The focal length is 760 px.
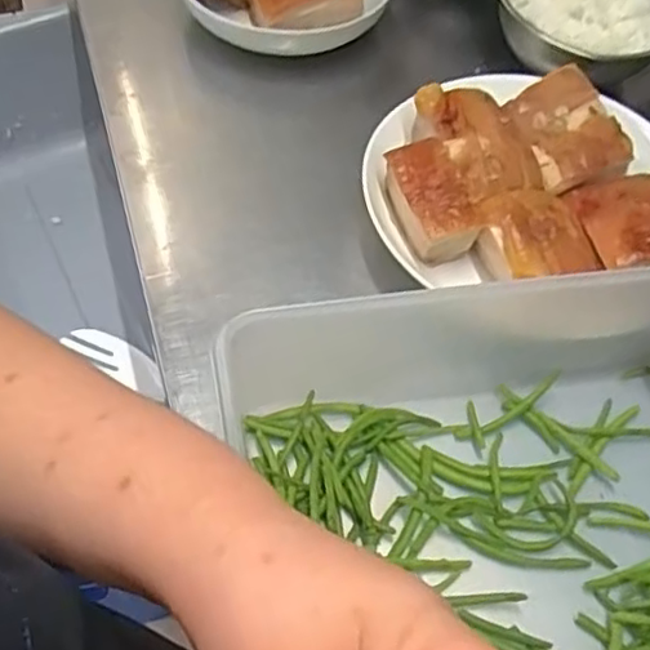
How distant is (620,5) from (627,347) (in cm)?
32.0

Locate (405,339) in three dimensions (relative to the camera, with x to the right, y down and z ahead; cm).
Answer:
(4.9, 1.2, 48.5)

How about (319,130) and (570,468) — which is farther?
(319,130)

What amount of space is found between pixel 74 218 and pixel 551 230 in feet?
2.216

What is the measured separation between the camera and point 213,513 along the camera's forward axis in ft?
0.779

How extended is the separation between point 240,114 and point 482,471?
0.400 m

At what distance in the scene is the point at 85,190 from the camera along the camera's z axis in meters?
1.010

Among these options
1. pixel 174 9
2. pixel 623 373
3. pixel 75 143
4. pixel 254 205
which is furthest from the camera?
pixel 75 143

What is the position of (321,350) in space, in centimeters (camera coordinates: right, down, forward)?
(-0.4, 1.8, 47.9)

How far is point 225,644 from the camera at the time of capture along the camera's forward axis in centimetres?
21.1

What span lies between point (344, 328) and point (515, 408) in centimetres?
14.0

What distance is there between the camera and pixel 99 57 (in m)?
0.762

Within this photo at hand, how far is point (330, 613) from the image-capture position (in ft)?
0.683

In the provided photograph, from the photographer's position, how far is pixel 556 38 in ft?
2.160

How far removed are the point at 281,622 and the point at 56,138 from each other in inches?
35.53

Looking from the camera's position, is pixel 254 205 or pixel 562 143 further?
pixel 254 205

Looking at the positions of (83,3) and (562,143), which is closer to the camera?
(562,143)

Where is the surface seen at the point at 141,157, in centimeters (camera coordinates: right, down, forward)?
(-15.6, -13.7, 63.9)

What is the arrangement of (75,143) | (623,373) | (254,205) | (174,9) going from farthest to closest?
(75,143) > (174,9) > (254,205) > (623,373)

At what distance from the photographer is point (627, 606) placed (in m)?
0.456

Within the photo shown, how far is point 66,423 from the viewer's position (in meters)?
0.274

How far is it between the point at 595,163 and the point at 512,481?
0.836ft

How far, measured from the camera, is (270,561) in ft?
0.723
